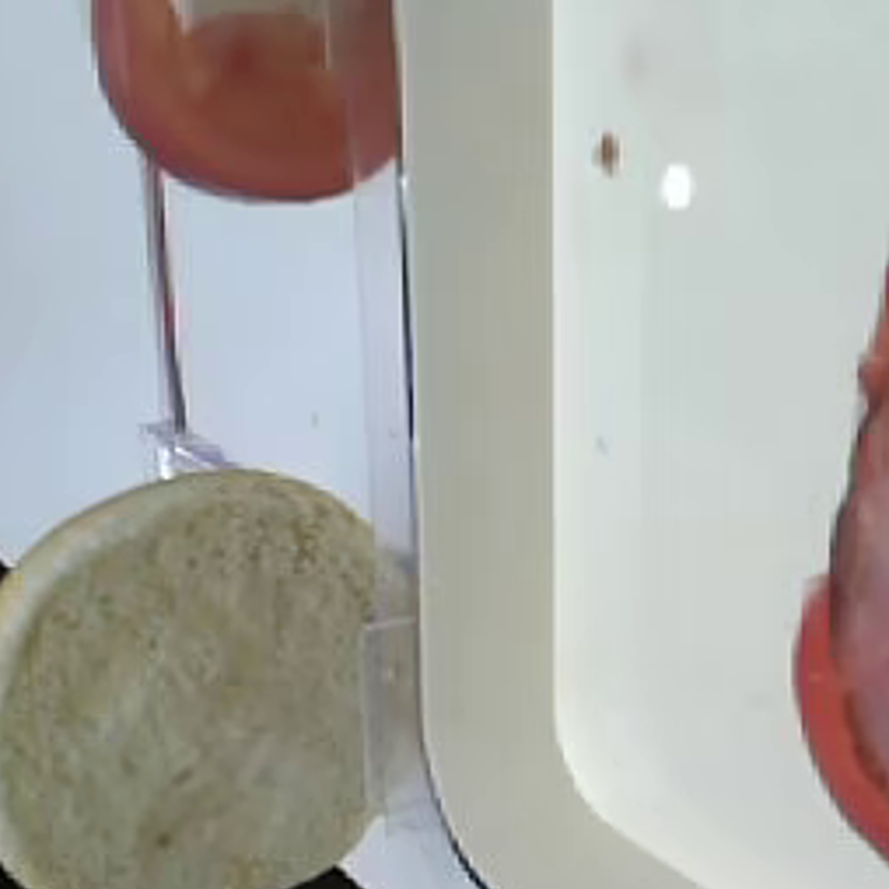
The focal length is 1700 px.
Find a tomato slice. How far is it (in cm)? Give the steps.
Pixel: (236, 99)
Endpoints: (94, 26), (388, 16)
Size in pixels = √((388 - 94)² + (26 - 16)²) = 294 px
Physical size ≈ 4.7 cm
Distance from the camera = focal length · physical size / size in pixels = 1700 · 4.7 / 294 = 27.2 cm
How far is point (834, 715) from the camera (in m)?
0.21
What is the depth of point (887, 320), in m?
0.20
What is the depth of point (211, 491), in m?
0.32
